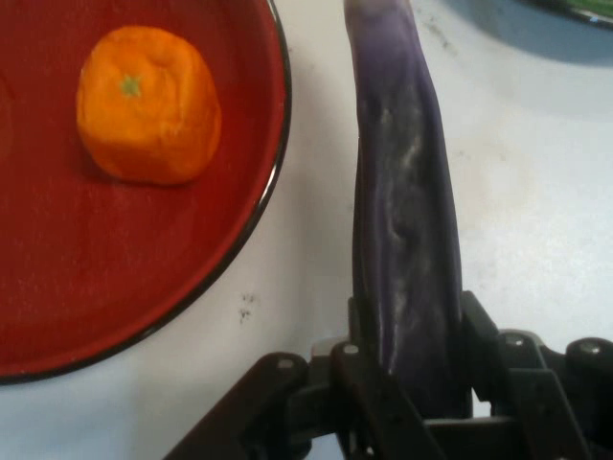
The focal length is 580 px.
(1) Would moving the orange fruit at <147, 103> a bit to the left, as the camera sees it, bring it sideways closer to the eggplant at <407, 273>?
Solution: no
(2) If I nudge the eggplant closer to the orange fruit at <147, 103>, which way does it travel in the photo, left or right?
Solution: left
